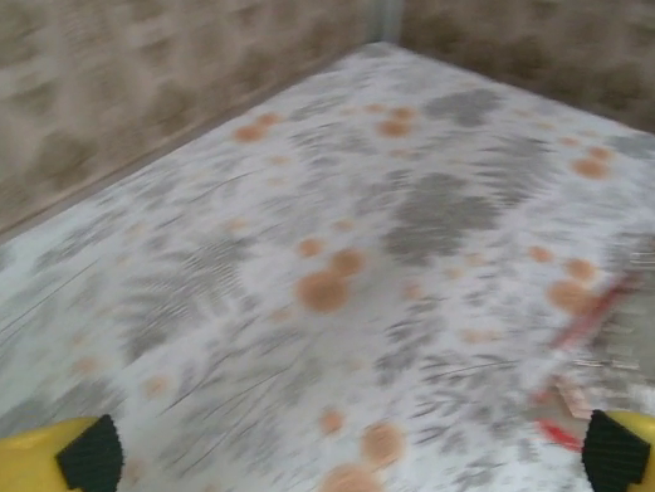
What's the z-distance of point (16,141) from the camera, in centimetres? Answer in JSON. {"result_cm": 47.8}
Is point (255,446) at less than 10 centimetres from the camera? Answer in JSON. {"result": false}
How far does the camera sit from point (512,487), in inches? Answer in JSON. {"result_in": 12.2}
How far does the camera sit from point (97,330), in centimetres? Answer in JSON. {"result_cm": 39.8}
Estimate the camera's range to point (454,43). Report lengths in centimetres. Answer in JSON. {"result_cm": 79.5}
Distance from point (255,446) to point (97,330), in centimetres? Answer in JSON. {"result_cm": 16.7}
